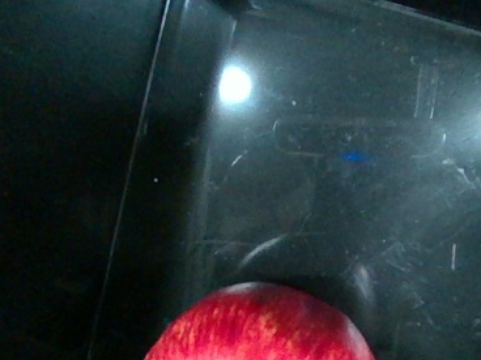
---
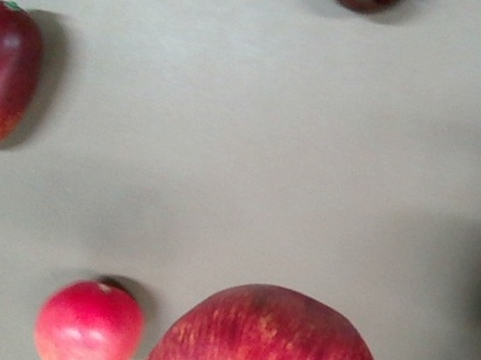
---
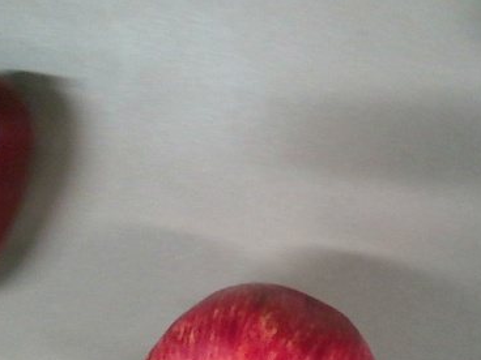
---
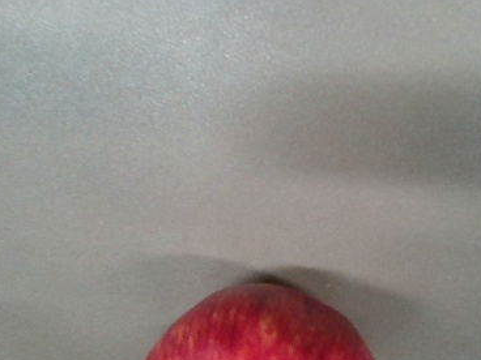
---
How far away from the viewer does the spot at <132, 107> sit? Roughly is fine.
18 cm or so.
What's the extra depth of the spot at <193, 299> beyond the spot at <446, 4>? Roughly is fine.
by 3 cm
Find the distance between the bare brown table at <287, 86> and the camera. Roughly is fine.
Depth: 16 cm.
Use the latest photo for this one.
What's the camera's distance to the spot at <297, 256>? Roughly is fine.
Roughly 17 cm.
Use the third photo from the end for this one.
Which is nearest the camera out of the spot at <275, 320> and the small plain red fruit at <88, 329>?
The spot at <275, 320>, I think.
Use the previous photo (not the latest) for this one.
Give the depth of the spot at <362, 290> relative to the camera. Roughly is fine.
The camera is 21 cm from the spot at <362, 290>.
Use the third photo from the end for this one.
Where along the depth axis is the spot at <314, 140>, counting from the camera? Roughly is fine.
About 36 cm from the camera.
